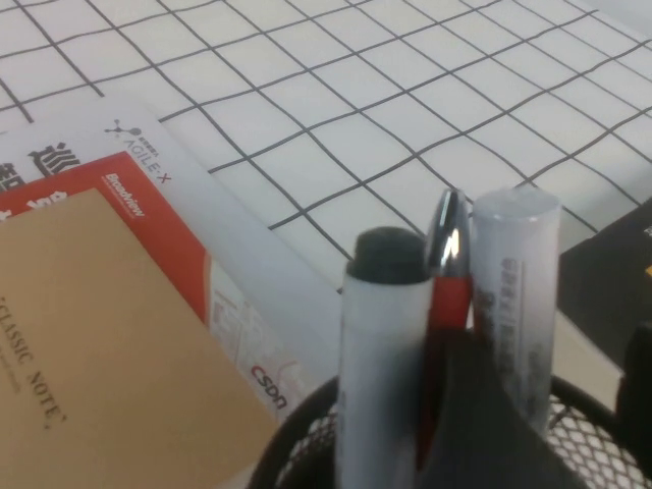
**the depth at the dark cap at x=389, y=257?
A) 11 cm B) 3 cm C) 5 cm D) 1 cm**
A

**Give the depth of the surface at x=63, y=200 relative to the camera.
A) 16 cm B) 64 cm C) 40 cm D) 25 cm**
D

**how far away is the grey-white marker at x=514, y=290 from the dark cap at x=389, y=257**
2 cm.

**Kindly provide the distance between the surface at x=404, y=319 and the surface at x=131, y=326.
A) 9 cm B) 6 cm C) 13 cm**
C

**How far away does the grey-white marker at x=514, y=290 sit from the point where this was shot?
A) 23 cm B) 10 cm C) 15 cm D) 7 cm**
B

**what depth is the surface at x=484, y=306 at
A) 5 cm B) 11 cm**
B

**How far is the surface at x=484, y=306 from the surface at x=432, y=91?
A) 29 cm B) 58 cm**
A

